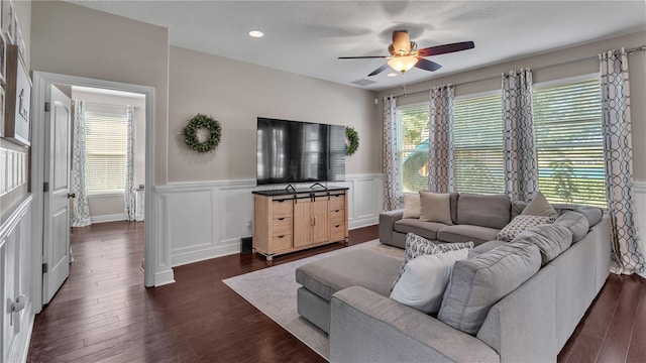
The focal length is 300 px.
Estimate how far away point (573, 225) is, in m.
2.470
